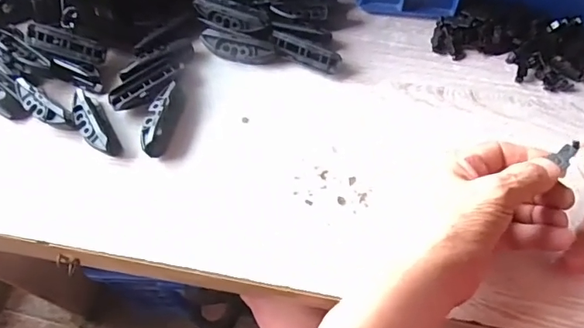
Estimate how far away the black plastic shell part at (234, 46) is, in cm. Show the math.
Opposite edges: (201, 41), (277, 55)
Actual size: about 7.1 cm
Apparent size = sqrt((277 - 201)^2 + (55 - 41)^2) = 77 px
Focal length: about 480 px
Distance from the camera = focal length * actual size / apparent size = 480 * 7.1 / 77 = 44.3 cm
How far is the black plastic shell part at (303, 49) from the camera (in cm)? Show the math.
Opposite edges: (272, 36), (340, 62)
Actual size: about 6.6 cm
Apparent size = sqrt((340 - 272)^2 + (62 - 36)^2) = 73 px
Distance from the camera = focal length * actual size / apparent size = 480 * 6.6 / 73 = 43.4 cm
